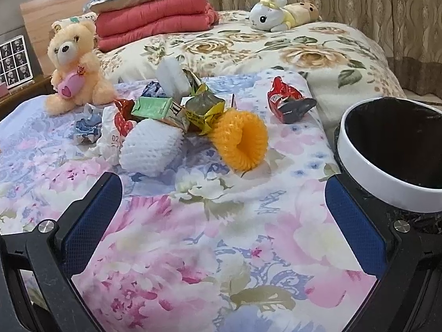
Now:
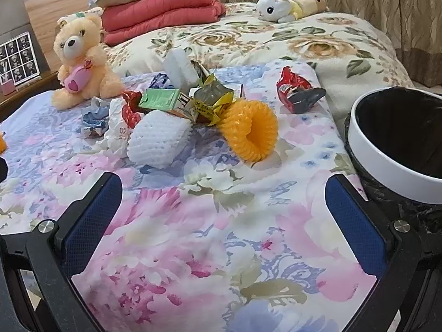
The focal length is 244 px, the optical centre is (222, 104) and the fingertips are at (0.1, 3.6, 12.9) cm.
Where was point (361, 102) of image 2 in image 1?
[351, 112]
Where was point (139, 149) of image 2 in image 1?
[131, 157]
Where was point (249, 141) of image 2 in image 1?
[239, 150]
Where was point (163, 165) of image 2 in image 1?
[154, 173]
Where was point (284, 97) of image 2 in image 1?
[274, 107]
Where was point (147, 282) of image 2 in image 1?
[139, 288]
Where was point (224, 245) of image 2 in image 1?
[214, 253]
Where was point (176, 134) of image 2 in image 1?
[168, 143]
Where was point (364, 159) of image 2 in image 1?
[353, 169]
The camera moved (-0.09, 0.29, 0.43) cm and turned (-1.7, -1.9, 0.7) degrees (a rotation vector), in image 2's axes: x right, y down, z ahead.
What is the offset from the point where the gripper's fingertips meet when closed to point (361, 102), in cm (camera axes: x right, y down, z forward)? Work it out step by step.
Match in image 1: (351, 112)
Lens distortion: too large to triangulate
Estimated depth ≈ 27.2 cm
Right of the camera ≈ 17.6 cm
Down from the camera ≈ -0.2 cm
Offset = (right, down, depth) - fingertips = (17.6, -0.2, 27.2) - (0.1, 3.6, 12.9) = (17.5, -3.8, 14.3) cm
Would the fingertips close on that exact spot? no
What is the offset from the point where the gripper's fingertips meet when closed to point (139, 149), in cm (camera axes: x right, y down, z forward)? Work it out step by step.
Match in image 1: (131, 157)
Lens distortion: small
With the camera's turn undone = (131, 157) rotated by (1.7, 1.9, -0.7) degrees = (141, 150)
Parallax in x = 141 - 139 = 2 px, too small to triangulate
Estimated depth ≈ 26.2 cm
Right of the camera ≈ -9.4 cm
Down from the camera ≈ 5.1 cm
Offset = (right, down, depth) - fingertips = (-9.4, 5.1, 26.2) - (0.1, 3.6, 12.9) = (-9.5, 1.5, 13.3) cm
Would the fingertips close on that exact spot? no
